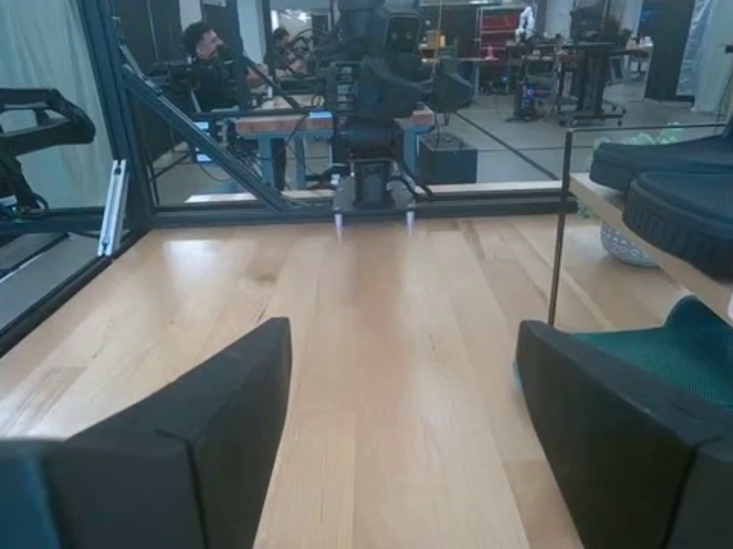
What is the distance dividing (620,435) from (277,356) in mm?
57

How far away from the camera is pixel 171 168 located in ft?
2.707

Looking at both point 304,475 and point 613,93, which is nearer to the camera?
point 304,475

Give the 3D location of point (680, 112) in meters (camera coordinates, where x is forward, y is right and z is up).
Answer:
(3.068, 1.930, 1.001)

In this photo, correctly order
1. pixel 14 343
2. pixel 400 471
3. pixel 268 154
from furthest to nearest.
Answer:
pixel 268 154 → pixel 14 343 → pixel 400 471

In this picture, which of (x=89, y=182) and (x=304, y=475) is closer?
(x=304, y=475)

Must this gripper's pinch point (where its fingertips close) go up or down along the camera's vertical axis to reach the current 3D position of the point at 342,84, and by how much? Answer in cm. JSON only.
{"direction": "up", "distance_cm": 22.7}

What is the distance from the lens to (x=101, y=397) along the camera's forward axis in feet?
1.300

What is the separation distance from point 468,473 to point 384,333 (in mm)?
178

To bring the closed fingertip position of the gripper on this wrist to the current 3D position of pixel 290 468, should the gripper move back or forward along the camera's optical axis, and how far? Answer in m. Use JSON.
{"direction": "forward", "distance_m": 0.211}

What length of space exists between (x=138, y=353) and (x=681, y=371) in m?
0.447

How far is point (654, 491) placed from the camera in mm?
66

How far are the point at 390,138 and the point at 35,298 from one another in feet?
1.575

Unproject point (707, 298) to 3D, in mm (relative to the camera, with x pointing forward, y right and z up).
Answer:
(204, 139, -10)

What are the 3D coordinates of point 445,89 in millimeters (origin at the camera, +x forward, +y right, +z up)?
(580, 91, 216)

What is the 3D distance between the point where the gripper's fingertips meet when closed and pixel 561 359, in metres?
0.033

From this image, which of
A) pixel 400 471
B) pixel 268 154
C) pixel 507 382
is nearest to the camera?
pixel 400 471

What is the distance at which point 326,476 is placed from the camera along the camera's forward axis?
31.3 cm

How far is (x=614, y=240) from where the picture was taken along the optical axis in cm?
57.7

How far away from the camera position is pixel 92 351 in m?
0.460

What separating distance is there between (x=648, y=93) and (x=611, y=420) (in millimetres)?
3939

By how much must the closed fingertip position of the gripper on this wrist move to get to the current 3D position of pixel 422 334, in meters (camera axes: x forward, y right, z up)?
(0.352, 0.042, -0.037)

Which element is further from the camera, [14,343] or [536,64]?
[536,64]

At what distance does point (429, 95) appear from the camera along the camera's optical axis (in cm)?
59.3

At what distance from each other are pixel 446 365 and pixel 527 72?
3.524m

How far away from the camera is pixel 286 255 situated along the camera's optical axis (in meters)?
0.662

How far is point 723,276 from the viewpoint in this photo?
0.202 metres
